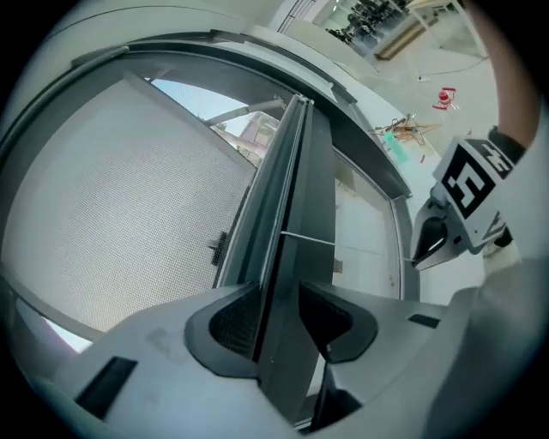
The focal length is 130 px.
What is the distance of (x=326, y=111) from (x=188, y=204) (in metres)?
0.54

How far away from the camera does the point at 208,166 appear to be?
44.0 centimetres

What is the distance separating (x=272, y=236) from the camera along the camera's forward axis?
116 mm

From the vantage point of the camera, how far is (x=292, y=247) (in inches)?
4.51

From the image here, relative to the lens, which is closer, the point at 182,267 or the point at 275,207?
the point at 275,207

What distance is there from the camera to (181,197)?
14.24 inches

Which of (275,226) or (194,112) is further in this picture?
(194,112)

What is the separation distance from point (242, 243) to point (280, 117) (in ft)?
1.50

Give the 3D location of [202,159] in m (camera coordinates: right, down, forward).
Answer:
(-0.285, -0.221, 0.423)

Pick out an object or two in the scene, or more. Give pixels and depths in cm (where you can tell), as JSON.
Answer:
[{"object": "bar", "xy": [292, 189], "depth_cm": 13.1}, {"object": "grey mesh", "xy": [129, 179]}]

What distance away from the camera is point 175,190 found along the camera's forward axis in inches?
13.76

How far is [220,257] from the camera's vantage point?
16.56 inches

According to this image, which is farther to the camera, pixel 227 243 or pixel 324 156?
pixel 227 243

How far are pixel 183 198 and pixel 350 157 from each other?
0.64m

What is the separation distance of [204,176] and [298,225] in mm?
449

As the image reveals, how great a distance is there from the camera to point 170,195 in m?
0.34

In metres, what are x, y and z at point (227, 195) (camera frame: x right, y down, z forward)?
(-0.196, -0.089, 0.486)

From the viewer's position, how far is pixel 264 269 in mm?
107
